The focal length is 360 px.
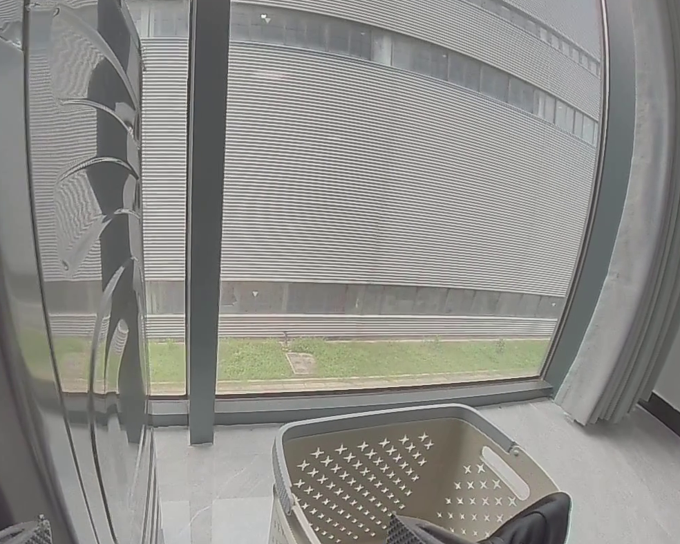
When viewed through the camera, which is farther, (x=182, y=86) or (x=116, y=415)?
(x=182, y=86)

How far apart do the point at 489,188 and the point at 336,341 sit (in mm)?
684

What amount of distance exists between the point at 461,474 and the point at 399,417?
179 mm

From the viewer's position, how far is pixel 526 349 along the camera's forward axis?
4.868 ft

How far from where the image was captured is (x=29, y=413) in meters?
0.10

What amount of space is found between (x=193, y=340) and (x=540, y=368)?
1.50 metres

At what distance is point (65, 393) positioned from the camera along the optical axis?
0.422ft

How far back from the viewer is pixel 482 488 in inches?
21.64

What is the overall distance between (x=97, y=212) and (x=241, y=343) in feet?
2.69

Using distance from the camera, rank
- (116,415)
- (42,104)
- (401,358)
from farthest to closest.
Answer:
(401,358) → (116,415) → (42,104)

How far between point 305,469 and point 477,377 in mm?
1090

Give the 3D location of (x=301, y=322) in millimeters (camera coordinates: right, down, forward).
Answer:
(-106, 143, 1030)

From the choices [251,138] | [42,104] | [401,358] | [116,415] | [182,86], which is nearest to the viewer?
[42,104]

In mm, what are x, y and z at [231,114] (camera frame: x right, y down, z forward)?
(-235, -385, 820)

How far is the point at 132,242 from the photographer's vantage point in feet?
1.08

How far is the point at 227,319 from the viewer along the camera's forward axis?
93.7 cm

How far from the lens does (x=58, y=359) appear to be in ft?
0.40

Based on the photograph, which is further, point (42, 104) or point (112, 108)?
point (112, 108)

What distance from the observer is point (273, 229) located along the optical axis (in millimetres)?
929

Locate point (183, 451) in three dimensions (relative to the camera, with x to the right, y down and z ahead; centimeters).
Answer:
(-38.1, 46.0, 78.1)

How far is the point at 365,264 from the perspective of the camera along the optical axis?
3.492 ft

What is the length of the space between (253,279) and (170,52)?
0.58 meters

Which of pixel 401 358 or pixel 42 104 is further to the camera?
pixel 401 358
